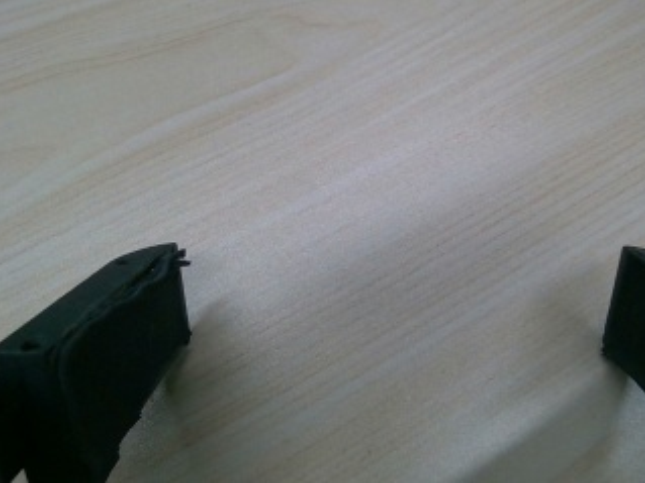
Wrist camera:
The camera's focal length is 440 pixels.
(1) Estimate how far from the lens the spot at pixel 21,249 is. Give it in mm.
Solution: 117
(2) Tell me the distance from the viewpoint to the spot at pixel 490,144. Give it in mm.
Solution: 119
(3) Of the two, the spot at pixel 494,138 and the spot at pixel 488,312, which one is farther back?
Solution: spot at pixel 494,138
(4) What's the range from the camera to the spot at pixel 457,140 (mm)?
Solution: 121
(5) nearer the camera? the spot at pixel 168,413 or the spot at pixel 221,118
Solution: spot at pixel 168,413
(6) Compute the norm of the vector from the spot at pixel 488,312 to the spot at pixel 490,144. Give it in mm.
Solution: 49
